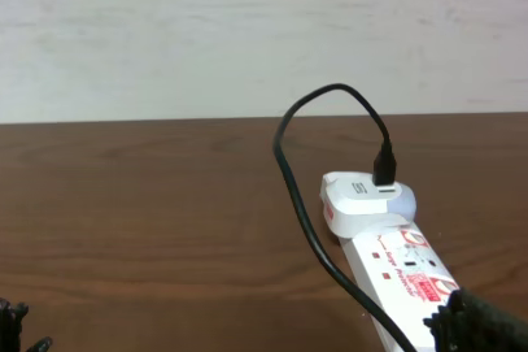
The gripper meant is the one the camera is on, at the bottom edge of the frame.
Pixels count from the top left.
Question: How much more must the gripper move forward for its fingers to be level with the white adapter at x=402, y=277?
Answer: Approximately 0.172 m.

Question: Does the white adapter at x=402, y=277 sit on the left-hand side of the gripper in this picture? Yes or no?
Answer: no

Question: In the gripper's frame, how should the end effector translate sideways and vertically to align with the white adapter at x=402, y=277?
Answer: 0.129 m to the right / 0.112 m down.

